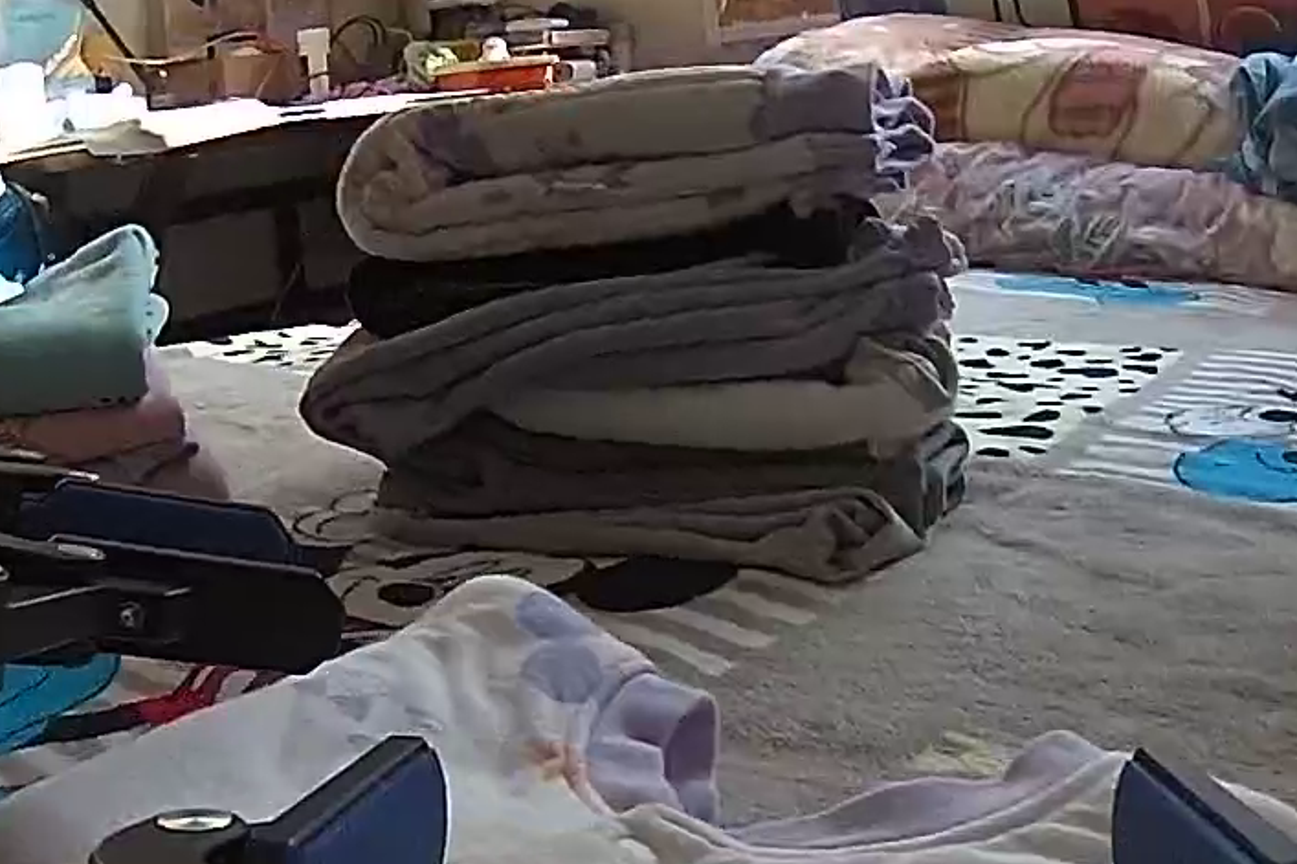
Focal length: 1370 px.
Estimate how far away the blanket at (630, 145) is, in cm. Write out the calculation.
Physical span ≈ 6.9 cm
Endpoints: (621, 78), (644, 238)
Span in pixels = √((644 - 621)² + (238 - 78)²) = 162 px
Depth = focal length × physical span / span in pixels = 1370 × 6.9 / 162 = 58.4 cm
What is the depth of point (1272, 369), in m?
0.828
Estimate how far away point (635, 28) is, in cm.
211.8
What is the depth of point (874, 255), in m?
0.557
